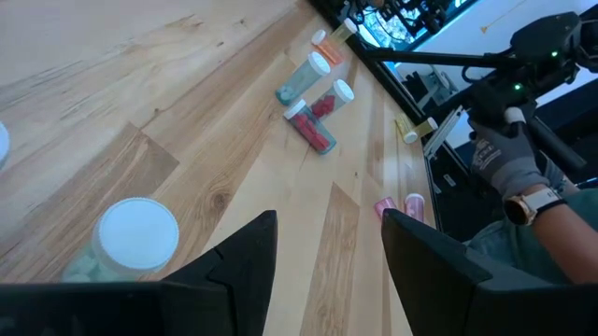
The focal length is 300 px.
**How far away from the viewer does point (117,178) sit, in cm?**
16.9

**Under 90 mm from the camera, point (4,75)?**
No.

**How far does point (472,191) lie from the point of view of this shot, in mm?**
822

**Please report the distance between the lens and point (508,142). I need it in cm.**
42.5

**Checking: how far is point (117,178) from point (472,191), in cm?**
86.8

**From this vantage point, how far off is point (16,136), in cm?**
14.5

